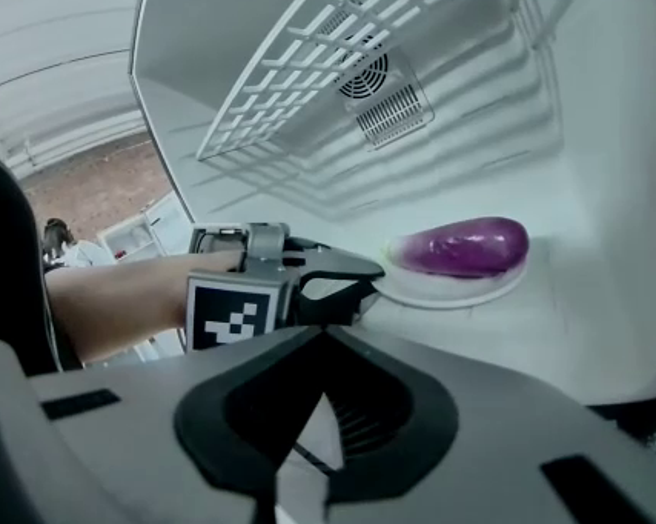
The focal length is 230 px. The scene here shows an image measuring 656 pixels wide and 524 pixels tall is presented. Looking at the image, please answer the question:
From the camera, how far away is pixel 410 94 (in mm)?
225

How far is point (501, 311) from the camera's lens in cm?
16.2

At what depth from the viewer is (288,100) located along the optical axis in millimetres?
234

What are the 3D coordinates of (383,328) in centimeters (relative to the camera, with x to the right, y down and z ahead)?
(5.3, 6.5, 22.5)

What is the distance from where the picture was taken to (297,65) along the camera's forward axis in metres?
0.16

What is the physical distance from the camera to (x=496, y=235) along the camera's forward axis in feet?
0.53

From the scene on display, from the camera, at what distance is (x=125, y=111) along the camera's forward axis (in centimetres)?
182.4

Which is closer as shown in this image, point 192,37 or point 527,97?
point 527,97

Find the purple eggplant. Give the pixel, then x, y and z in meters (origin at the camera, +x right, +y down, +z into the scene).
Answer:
(460, 245), at (0.116, -0.012, 0.188)

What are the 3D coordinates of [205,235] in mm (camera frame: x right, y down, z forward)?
(-121, -23, 213)

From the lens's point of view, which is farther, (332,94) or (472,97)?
(332,94)

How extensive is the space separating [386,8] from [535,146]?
0.20 metres

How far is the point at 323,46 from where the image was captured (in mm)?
146

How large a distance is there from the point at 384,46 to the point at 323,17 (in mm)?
116

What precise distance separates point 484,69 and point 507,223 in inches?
6.59

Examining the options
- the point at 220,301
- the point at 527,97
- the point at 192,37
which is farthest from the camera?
the point at 192,37

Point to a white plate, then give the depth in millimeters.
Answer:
(444, 286), 214 millimeters

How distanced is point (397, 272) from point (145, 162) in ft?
10.60

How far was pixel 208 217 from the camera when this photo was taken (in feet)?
0.93
